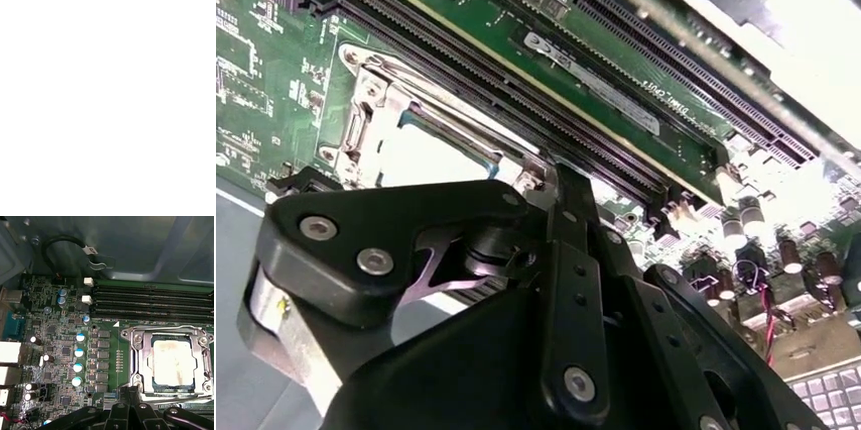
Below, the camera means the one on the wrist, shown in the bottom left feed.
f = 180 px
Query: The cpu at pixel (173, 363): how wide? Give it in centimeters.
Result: 4.5
